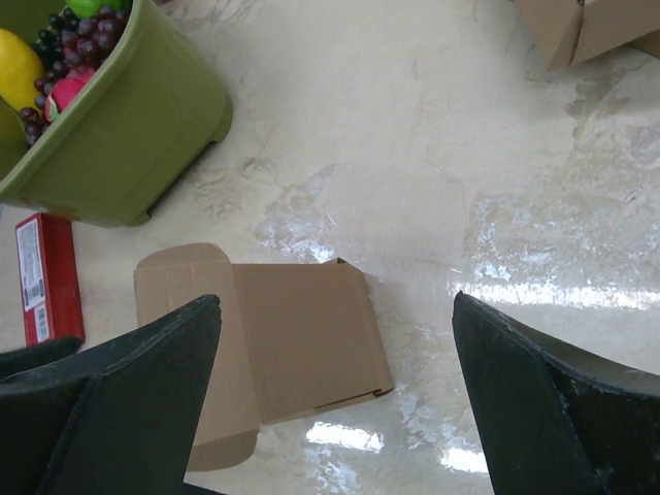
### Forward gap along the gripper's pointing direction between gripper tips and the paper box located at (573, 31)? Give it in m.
approximately 0.202 metres

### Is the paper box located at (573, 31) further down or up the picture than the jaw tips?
up

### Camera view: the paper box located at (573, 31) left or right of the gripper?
right

